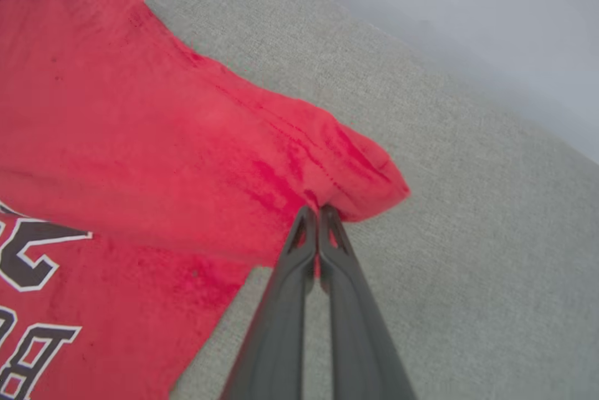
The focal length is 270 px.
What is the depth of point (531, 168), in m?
0.236
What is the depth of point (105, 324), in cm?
16.2
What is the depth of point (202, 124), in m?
0.180
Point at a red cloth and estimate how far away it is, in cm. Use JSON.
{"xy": [141, 150], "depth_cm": 17.7}
